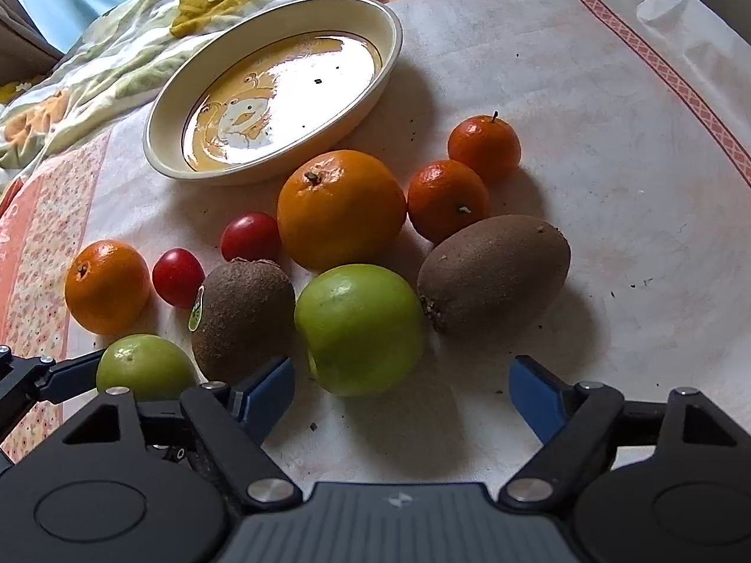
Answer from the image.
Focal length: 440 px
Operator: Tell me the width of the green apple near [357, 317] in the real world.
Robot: about 4.6 centimetres
